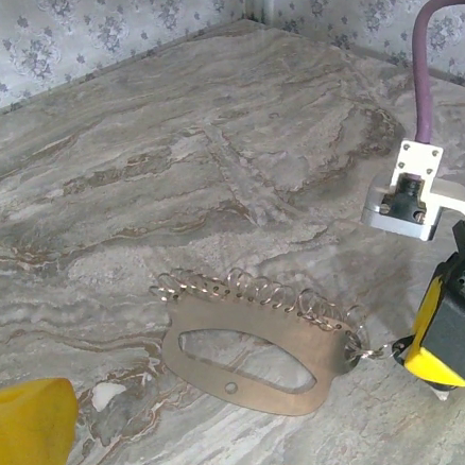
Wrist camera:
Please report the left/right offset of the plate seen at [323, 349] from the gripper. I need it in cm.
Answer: Right 3.0 centimetres.
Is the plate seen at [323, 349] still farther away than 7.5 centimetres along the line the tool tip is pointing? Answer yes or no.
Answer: Yes.
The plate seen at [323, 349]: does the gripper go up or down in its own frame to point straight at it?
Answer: Down.
